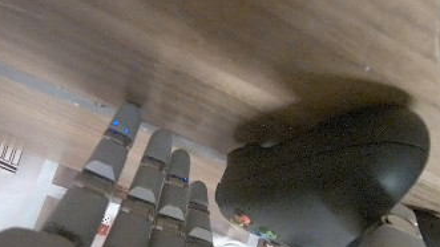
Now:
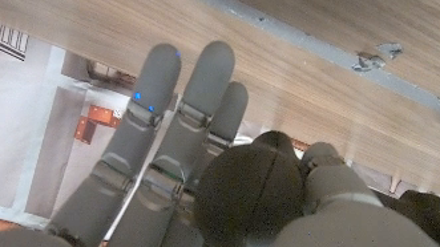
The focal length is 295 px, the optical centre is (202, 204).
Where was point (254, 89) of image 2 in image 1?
hidden
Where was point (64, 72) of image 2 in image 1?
[55, 182]
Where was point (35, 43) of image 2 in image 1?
[28, 157]
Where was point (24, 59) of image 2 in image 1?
[16, 171]
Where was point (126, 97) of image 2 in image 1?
[116, 205]
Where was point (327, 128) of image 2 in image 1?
hidden
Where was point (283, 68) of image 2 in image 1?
hidden
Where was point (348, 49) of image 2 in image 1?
hidden
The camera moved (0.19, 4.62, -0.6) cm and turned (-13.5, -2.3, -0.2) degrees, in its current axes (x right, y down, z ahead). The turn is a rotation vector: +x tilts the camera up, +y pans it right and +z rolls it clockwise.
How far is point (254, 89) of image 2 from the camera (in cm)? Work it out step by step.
Match in image 1: hidden, so can't triangulate
Estimated depth ≈ 33.6 cm
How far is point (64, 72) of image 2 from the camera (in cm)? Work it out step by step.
Match in image 1: (55, 182)
Lens distortion: small, but non-square pixels can throw off triangulation
Estimated depth ≈ 43.7 cm
